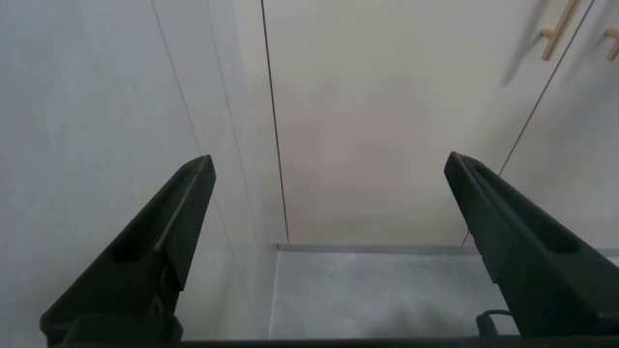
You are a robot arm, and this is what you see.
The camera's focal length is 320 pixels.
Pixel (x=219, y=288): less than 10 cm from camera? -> Nope.
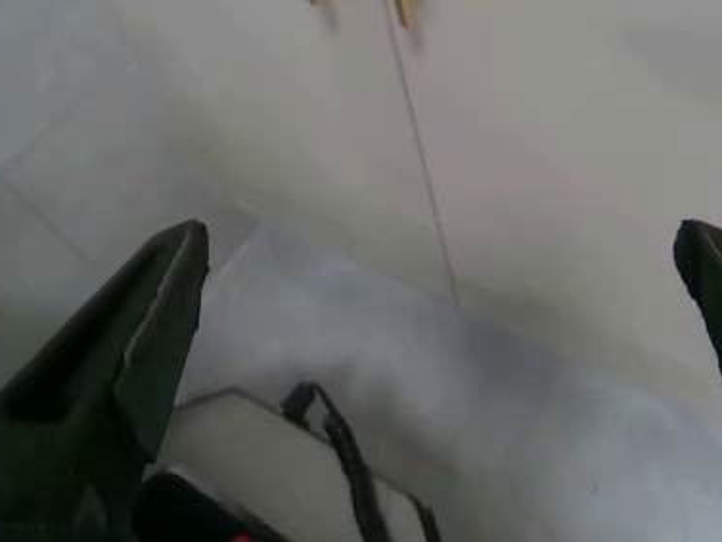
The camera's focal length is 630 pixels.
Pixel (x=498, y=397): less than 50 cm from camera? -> Nope.
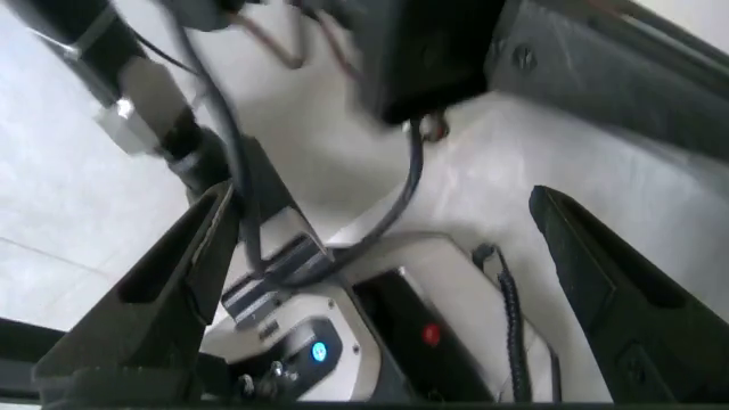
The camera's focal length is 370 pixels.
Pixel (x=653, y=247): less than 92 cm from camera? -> Yep.
